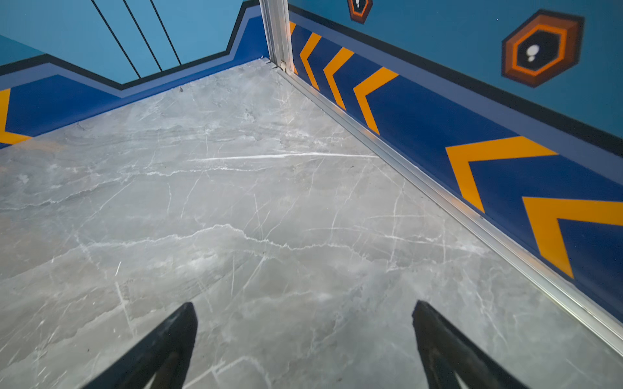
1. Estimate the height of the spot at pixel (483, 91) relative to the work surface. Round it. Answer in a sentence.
It's 7 cm up.
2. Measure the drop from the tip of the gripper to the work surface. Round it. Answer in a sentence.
The tips are 8 cm up.
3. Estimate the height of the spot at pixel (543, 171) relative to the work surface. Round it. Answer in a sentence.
Its height is 3 cm.
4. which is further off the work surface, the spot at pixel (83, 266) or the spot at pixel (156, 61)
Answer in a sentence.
The spot at pixel (156, 61) is higher.
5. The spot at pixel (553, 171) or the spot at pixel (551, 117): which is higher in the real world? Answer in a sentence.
It's the spot at pixel (551, 117).
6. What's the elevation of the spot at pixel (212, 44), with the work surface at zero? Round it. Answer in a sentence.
Its height is 3 cm.
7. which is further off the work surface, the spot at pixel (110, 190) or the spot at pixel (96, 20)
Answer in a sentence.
The spot at pixel (96, 20) is higher.
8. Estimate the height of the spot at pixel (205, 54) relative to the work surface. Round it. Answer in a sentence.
Its height is 2 cm.
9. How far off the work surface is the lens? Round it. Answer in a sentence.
The camera is at 18 cm.
